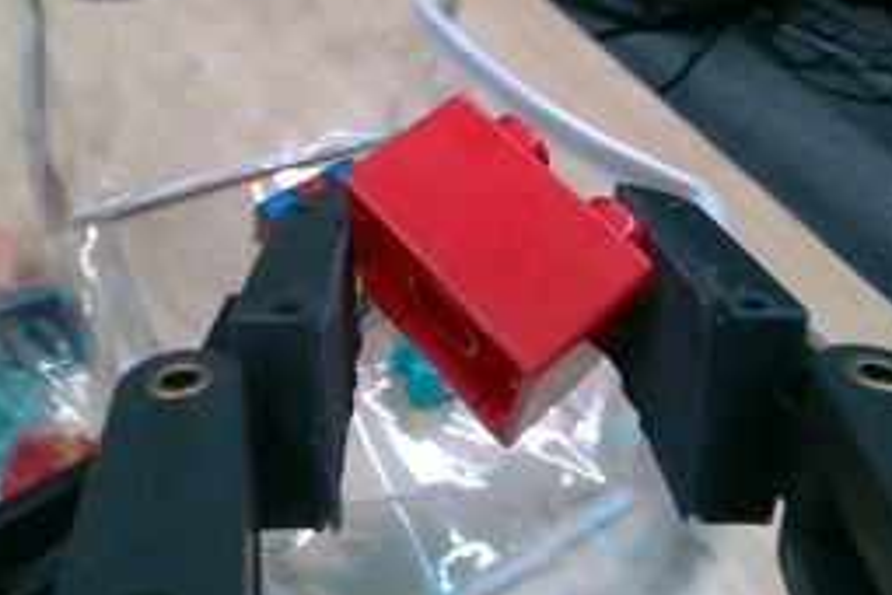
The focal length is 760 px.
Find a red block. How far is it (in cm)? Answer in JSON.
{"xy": [487, 264], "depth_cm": 8.4}
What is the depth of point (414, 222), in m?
0.087
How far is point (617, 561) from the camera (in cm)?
31.2
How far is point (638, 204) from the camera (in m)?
0.094
